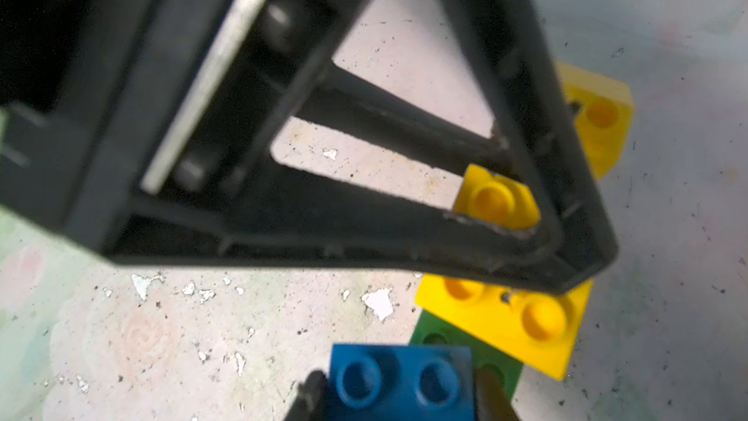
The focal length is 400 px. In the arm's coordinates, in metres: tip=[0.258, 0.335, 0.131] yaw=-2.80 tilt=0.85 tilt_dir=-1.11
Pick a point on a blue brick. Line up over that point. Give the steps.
Blue brick: at (400, 409)
Where the gripper would land: (393, 387)
Error right in the picture ≈ 0.004 m
Error up in the picture ≈ -0.001 m
Picture right, in the arm's axes = (cos(yaw), sin(yaw)) = (cos(-2.80), sin(-2.80)) = (-0.942, -0.335)
Picture up, in the arm's axes = (-sin(yaw), cos(yaw)) = (0.335, -0.942)
Move = error right × picture right + error up × picture up = 0.004 × (-0.942, -0.335) + (-0.001) × (0.335, -0.942) = (-0.004, 0.000) m
Target = tip + move = (0.258, 0.335) + (-0.004, 0.000) = (0.254, 0.335) m
Length of the move = √((-0.004)² + 0.000²) = 0.004 m
Already lined up (within 0.02 m)? 0.004 < 0.02, so yes
